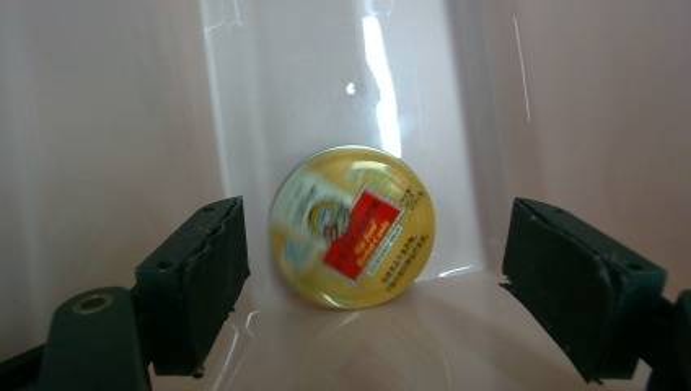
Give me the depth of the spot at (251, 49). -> 0.177m
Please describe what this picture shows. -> The picture shows a round, gold-coloured tin lying in a pale pink, glossy container, with the two dark jaws of an open gripper on either side.
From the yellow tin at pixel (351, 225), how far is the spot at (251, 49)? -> 0.101m
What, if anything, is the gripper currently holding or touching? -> The gripper does not appear to be holding anything.
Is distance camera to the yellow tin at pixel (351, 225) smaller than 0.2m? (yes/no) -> yes
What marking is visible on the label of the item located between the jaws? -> A red rectangle with printed lettering
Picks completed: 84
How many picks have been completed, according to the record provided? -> The record states that 84 picks have been completed.
